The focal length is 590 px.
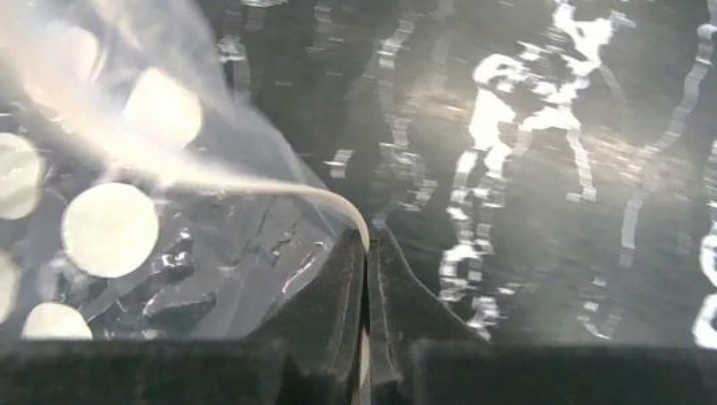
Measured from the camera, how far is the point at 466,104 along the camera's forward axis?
312 millimetres

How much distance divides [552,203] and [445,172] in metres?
0.059

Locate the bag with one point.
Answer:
[71, 190]

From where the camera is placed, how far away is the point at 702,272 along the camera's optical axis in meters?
0.299

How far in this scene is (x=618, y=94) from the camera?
30.2 centimetres

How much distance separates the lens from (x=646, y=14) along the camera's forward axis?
0.983 feet

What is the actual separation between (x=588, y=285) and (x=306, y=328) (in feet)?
0.842

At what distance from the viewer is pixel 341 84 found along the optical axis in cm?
32.0

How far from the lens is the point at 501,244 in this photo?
1.021ft

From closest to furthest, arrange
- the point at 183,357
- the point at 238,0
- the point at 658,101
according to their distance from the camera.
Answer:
the point at 183,357 → the point at 658,101 → the point at 238,0

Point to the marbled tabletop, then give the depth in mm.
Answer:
(610, 176), 304 mm

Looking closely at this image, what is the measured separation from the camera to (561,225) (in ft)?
1.008

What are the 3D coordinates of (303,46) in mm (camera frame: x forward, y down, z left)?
(322, -87, 31)

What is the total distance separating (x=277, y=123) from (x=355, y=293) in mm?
234

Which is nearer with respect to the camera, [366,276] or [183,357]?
[183,357]

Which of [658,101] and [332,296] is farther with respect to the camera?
[658,101]

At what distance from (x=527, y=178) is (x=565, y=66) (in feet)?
0.207

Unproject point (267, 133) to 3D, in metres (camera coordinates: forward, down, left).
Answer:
(0.323, -0.038, 0.051)

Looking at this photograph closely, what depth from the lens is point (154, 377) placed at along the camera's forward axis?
0.109 ft
